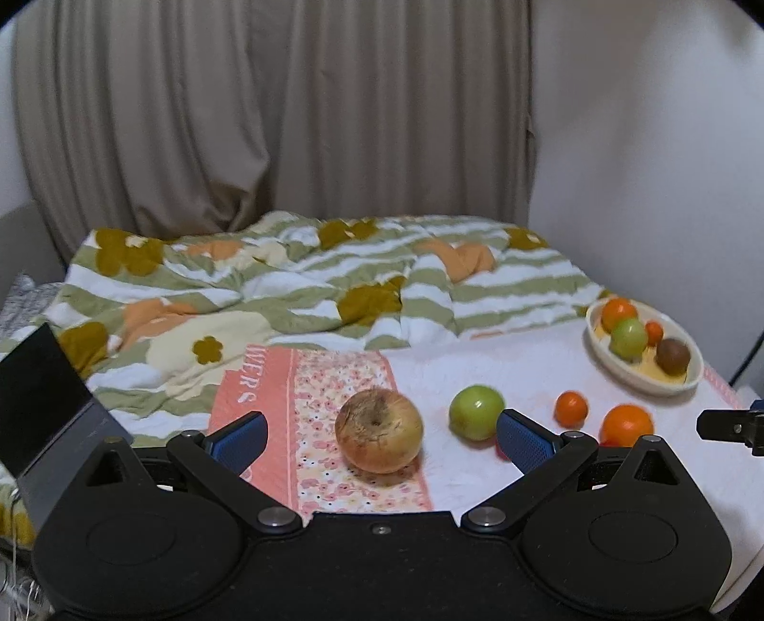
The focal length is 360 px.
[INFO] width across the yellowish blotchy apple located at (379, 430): 7 centimeters
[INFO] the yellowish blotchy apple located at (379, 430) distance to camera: 27 centimeters
